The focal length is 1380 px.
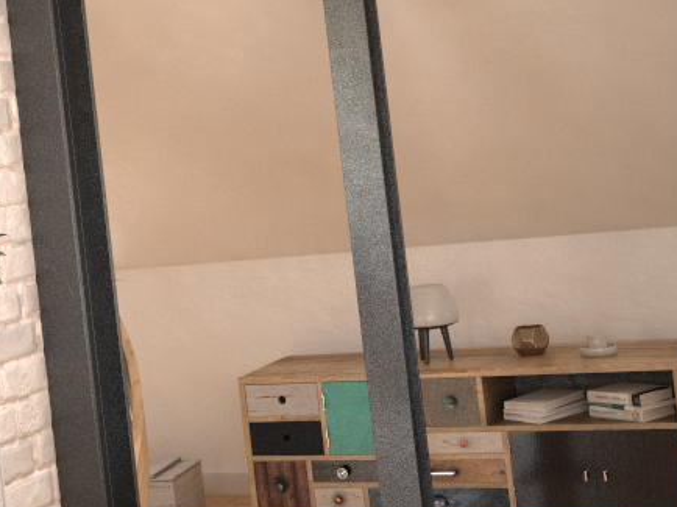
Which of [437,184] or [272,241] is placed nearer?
[437,184]

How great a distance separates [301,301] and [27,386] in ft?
12.5

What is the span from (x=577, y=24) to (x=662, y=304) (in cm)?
146

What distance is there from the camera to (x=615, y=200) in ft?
18.6

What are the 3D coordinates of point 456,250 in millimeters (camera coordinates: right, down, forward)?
(501, -18, 6084)

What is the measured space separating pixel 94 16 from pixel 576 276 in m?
2.28

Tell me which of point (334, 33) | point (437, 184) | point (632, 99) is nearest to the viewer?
point (334, 33)

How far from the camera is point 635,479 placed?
5343mm

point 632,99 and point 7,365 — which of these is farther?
point 632,99

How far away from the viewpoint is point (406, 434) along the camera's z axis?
443cm

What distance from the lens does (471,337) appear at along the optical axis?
240 inches

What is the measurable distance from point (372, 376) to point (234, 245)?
2.01m

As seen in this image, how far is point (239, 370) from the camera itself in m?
6.49

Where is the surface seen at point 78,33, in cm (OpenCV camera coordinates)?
(-51, -43, 268)

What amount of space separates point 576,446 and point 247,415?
1339mm

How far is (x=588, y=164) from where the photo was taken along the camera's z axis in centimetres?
551

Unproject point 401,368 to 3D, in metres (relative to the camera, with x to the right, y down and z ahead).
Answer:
(0.19, 0.36, 4.41)

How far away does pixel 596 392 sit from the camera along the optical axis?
5.46m

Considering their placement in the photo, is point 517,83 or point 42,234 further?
point 517,83

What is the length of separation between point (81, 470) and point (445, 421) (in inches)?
121

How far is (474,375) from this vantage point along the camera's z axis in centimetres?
550

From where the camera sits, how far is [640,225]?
19.0 feet

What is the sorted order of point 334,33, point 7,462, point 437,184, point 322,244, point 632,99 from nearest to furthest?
point 7,462 < point 334,33 < point 632,99 < point 437,184 < point 322,244
